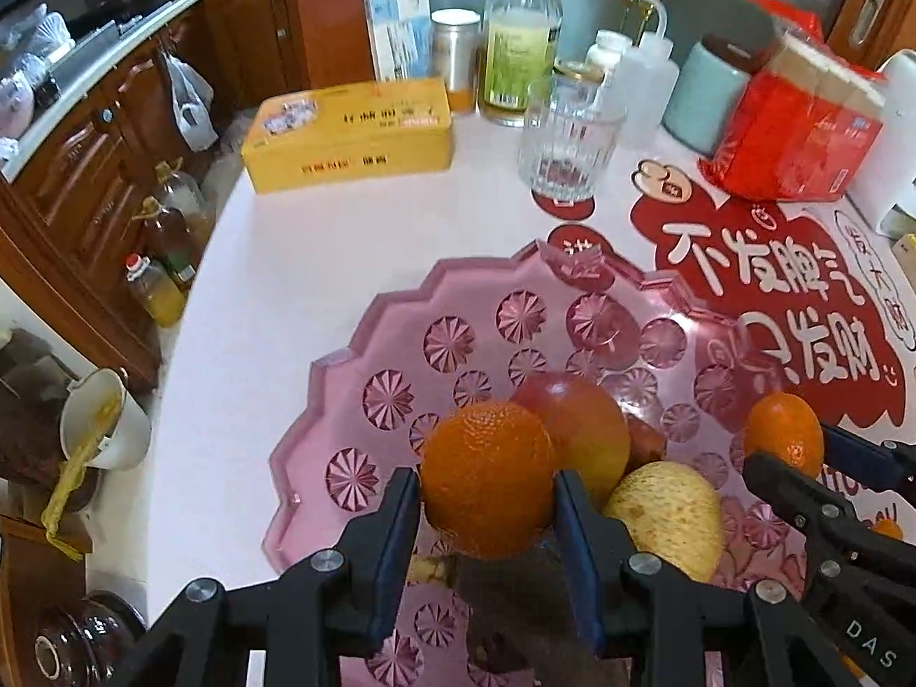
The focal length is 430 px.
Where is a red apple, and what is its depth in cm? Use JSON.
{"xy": [584, 421], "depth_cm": 18.7}
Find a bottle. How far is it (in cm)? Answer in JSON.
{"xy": [522, 7], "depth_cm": 27.9}
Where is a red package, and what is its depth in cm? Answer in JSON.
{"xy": [805, 121], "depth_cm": 27.5}
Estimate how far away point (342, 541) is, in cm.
9.0
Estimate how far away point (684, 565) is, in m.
0.157
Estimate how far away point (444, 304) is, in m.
0.217
